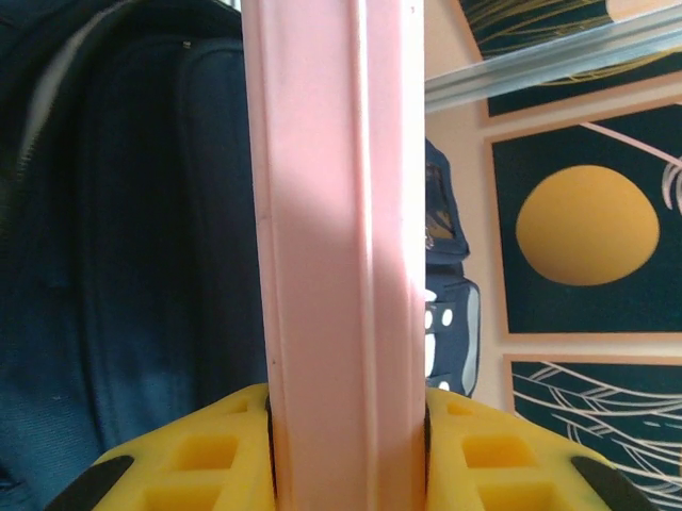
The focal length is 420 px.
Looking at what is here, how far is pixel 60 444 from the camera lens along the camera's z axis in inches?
4.89

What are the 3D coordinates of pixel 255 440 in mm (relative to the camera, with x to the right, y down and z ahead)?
(-14, 31, 70)

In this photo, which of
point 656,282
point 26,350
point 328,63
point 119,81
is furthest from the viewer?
point 656,282

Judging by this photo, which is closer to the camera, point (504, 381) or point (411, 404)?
point (411, 404)

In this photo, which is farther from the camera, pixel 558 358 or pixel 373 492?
pixel 558 358

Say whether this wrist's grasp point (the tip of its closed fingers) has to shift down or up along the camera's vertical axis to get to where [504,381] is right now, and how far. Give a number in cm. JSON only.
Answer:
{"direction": "down", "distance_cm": 15.7}

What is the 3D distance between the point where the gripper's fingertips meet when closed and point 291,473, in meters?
0.019

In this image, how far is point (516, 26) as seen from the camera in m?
0.575

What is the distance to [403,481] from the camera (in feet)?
0.257

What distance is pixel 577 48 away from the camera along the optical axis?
1.994 ft

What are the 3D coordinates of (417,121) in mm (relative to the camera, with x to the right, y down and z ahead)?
(13, -23, 72)

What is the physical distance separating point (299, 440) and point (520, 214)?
65.5cm

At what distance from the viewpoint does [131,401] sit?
0.138 m

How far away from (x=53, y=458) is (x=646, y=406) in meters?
0.681

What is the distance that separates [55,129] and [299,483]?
12.8cm

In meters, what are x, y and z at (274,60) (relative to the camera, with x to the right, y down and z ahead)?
(-0.011, -0.032, 0.068)

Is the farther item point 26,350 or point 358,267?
point 26,350

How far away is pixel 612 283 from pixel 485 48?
0.389 metres

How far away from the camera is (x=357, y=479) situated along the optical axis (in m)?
0.079

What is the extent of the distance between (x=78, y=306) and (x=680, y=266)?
2.253ft

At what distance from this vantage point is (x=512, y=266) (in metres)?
0.656

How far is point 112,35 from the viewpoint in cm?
15.3

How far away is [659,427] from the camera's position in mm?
555

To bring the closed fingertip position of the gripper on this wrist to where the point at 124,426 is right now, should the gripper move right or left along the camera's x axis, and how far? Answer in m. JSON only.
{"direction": "left", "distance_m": 0.071}

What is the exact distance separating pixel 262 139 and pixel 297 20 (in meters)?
0.020

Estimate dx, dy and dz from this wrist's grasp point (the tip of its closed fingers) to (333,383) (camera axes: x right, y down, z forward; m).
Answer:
(-0.002, -0.011, -0.017)

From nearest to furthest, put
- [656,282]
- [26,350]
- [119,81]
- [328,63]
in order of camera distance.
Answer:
[328,63] < [26,350] < [119,81] < [656,282]
